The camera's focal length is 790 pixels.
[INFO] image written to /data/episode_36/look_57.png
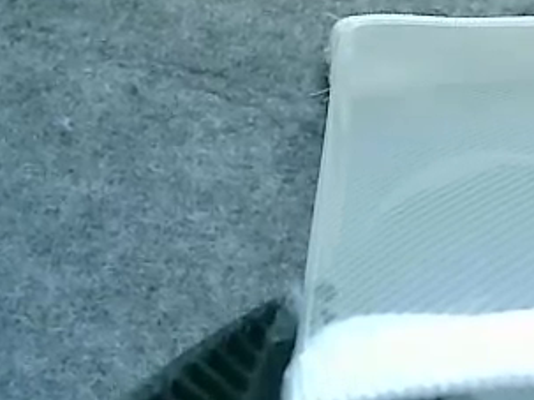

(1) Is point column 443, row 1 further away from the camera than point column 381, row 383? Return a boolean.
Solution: true
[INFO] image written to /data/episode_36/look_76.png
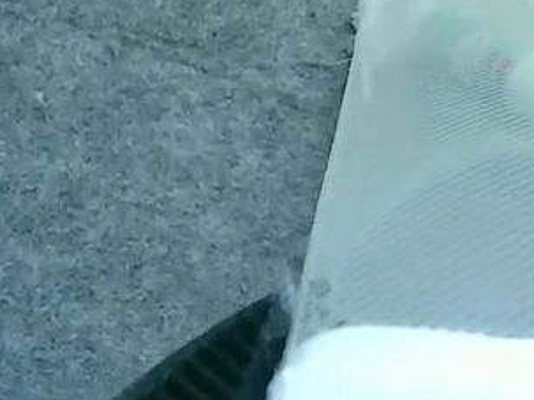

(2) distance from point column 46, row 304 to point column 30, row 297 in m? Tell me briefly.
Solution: Approximately 0.006 m.
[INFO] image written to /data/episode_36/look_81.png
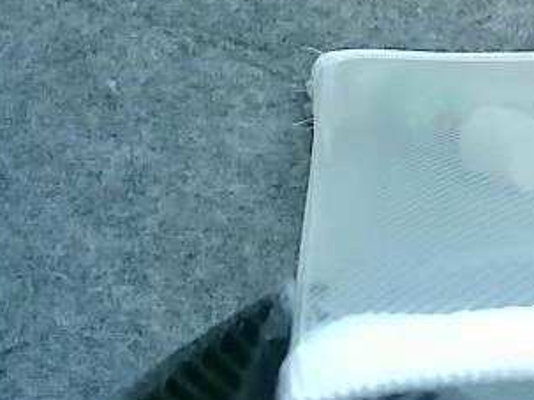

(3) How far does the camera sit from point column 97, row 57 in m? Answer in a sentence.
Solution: That's 0.288 m.
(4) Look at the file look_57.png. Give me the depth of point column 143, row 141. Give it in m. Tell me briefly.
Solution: 0.283 m, roughly.
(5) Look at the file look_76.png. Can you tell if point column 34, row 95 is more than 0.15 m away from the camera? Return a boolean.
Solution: true
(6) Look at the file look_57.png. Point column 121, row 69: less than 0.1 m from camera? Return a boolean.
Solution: false
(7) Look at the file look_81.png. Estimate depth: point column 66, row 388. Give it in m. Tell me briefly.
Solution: 0.275 m, roughly.
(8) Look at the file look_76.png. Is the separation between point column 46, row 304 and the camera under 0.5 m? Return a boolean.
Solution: true
